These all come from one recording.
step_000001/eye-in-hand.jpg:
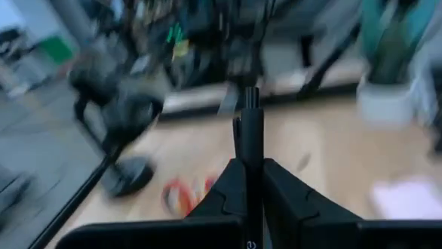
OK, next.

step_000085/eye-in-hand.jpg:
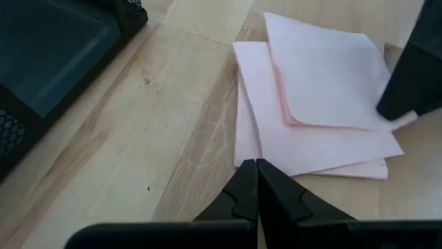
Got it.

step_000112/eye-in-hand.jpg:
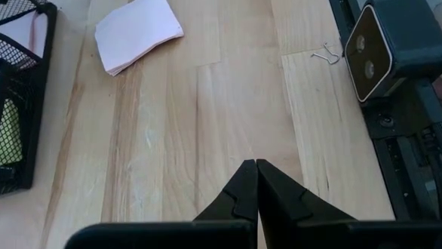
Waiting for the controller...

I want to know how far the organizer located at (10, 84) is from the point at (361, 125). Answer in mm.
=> roughly 274 mm
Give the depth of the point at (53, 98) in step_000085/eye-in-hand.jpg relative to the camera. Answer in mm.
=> It's 105 mm away.
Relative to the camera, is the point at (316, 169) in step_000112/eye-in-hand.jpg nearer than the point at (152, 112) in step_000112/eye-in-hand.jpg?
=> yes
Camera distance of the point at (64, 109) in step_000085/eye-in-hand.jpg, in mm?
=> I'd estimate 106 mm.
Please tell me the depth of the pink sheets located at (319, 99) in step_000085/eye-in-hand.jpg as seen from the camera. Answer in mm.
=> I'd estimate 119 mm.
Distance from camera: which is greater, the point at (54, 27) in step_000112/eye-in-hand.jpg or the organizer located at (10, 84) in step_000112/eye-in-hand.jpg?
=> The point at (54, 27) in step_000112/eye-in-hand.jpg is farther.
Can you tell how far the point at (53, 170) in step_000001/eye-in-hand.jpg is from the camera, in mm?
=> The depth is 2637 mm.
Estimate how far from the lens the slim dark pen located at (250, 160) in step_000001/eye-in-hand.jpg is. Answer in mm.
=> Maybe 99 mm.
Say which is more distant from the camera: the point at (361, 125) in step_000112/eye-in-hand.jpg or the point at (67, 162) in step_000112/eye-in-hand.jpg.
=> That would be the point at (67, 162) in step_000112/eye-in-hand.jpg.
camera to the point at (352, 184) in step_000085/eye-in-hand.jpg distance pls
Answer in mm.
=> About 104 mm.
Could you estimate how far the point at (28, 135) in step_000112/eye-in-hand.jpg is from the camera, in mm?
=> About 206 mm.
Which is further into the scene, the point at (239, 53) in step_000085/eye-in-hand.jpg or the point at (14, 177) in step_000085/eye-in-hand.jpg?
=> The more distant is the point at (239, 53) in step_000085/eye-in-hand.jpg.
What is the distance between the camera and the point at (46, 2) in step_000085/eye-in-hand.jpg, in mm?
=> Close to 128 mm.
